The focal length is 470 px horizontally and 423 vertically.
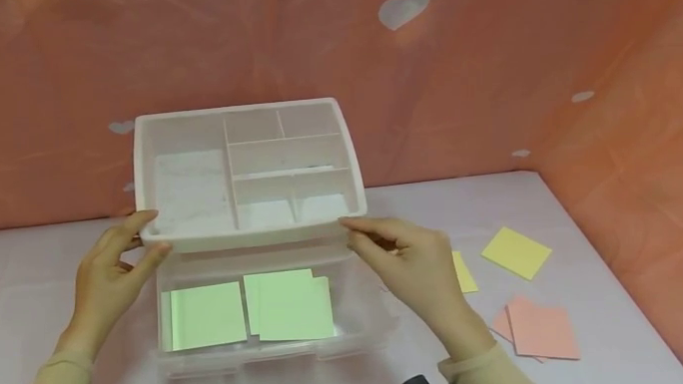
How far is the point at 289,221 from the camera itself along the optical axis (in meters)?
0.51

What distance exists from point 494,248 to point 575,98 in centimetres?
25.3

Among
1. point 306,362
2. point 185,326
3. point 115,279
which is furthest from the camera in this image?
point 306,362

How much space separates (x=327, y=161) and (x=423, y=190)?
311 millimetres

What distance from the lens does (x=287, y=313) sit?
49.0 cm

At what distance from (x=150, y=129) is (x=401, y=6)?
1.025 ft

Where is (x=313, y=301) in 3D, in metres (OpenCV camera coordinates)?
(-0.031, 0.130, 0.502)

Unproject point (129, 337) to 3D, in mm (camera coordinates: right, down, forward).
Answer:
(-288, 222, 598)

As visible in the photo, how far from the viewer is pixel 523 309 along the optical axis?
0.69 m

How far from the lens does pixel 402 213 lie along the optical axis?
2.604 feet

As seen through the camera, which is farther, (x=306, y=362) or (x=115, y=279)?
(x=306, y=362)

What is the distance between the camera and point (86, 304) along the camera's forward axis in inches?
16.01

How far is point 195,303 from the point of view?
48.5cm

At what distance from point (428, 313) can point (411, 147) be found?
395 mm

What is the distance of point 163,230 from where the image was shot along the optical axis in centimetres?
48.3

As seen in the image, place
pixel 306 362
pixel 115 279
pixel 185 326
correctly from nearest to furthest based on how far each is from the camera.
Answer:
pixel 115 279
pixel 185 326
pixel 306 362

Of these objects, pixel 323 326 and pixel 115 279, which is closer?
pixel 115 279

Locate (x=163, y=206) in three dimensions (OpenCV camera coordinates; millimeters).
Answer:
(-199, 17, 507)

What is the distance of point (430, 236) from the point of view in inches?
16.49

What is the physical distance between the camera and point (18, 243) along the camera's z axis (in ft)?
2.24

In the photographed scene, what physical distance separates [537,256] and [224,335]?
1.633 feet

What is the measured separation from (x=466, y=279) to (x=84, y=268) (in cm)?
51.3
